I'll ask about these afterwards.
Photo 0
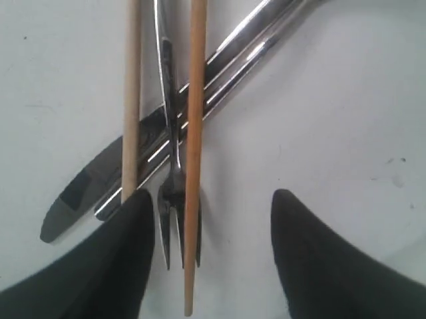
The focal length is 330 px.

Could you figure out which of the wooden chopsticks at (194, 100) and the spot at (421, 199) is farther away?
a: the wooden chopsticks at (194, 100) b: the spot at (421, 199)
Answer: b
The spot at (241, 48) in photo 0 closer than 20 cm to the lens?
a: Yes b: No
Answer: a
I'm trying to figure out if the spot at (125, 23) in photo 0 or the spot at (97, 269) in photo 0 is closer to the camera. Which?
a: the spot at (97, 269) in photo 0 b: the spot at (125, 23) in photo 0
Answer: a
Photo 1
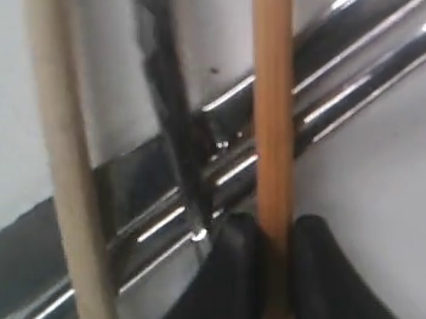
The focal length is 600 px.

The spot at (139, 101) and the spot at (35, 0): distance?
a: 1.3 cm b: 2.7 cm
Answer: b
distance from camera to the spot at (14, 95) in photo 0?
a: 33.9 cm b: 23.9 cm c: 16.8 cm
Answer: c
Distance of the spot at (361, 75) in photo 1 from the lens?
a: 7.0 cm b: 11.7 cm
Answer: b
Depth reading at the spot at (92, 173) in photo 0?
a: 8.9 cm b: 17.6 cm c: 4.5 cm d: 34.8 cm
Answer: b
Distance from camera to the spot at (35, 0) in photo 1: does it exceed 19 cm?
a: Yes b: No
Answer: b
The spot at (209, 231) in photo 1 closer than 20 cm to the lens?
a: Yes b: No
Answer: a
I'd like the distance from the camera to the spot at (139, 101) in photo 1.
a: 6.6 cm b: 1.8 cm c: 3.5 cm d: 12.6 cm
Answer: d
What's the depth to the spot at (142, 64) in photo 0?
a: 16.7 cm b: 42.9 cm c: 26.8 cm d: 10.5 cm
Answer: a
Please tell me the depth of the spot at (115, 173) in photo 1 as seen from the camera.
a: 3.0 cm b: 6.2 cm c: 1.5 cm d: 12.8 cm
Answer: d
